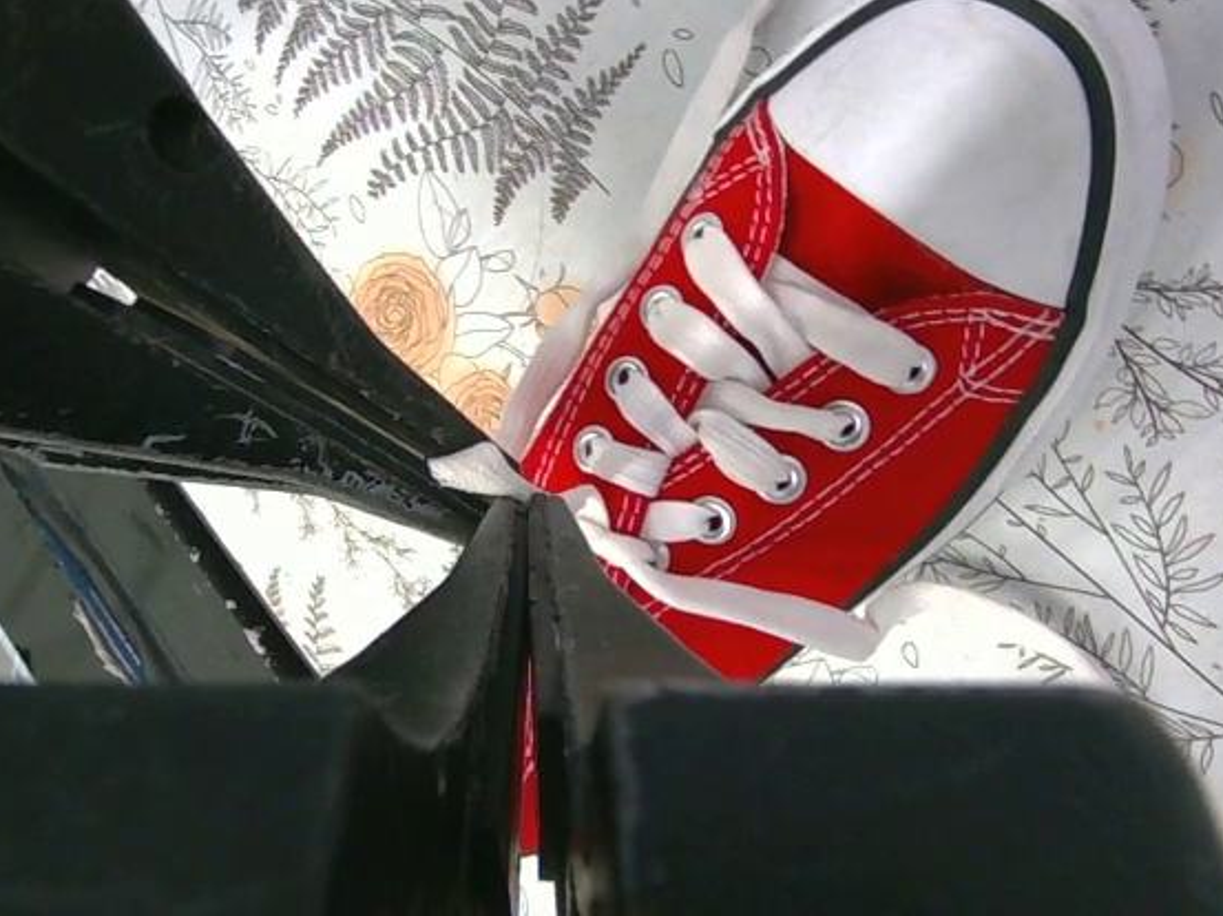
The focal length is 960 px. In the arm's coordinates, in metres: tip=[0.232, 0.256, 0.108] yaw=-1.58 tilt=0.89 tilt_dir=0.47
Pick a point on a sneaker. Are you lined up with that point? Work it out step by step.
Sneaker: pixel (797, 397)
Where the gripper would land if lowered vertically: (655, 461)
Error right in the picture ≈ 0.025 m
Error up in the picture ≈ 0.013 m
Picture right, in the arm's axes = (cos(yaw), sin(yaw)) = (cos(-1.58), sin(-1.58)) = (-0.009, -1.000)
Picture up, in the arm's axes = (-sin(yaw), cos(yaw)) = (1.000, -0.009)
Move = error right · picture right + error up · picture up = 0.025 · (-0.009, -1.000) + 0.013 · (1.000, -0.009) = (0.013, -0.025) m
New position = tip + move = (0.232, 0.256) + (0.013, -0.025) = (0.245, 0.231) m
Distance to move = √(0.013² + (-0.025)²) = 0.028 m
Lined up (within 0.02 m)? 0.028 ≥ 0.02, so no
